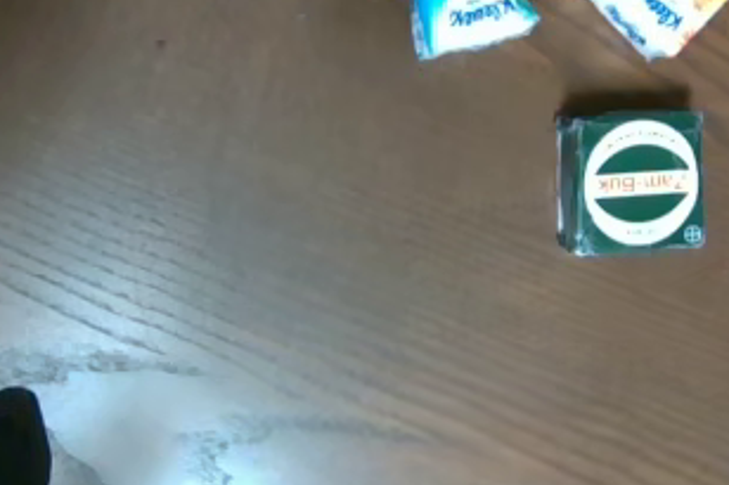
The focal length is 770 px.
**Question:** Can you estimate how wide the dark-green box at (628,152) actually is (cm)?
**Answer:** around 6.5 centimeters

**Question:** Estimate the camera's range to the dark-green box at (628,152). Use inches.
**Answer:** around 13.4 inches

